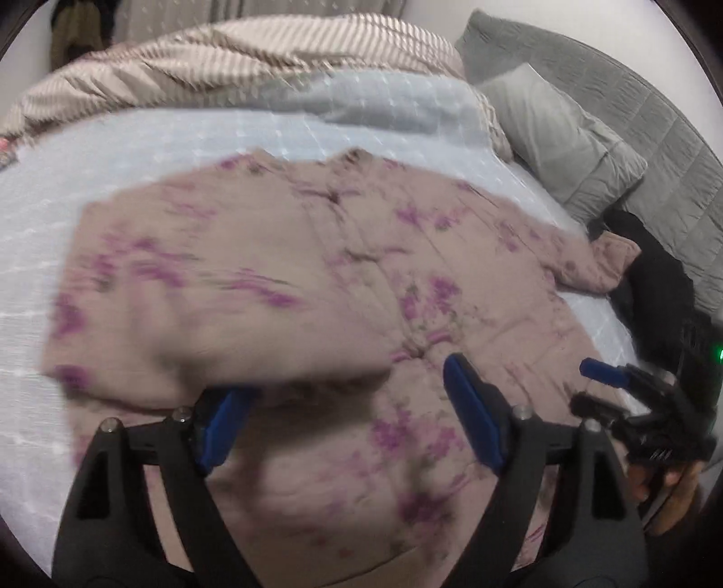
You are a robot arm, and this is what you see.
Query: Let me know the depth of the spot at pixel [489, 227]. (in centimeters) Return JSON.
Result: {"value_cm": 35.1}
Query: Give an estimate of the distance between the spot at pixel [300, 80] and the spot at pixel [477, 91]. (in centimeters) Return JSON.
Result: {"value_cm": 58.9}
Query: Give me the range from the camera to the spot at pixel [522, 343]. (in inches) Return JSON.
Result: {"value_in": 9.5}
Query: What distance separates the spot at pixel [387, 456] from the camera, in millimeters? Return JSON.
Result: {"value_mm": 152}
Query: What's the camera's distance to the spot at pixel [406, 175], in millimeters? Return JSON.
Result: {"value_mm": 401}
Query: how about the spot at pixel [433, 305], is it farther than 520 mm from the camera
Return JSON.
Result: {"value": false}
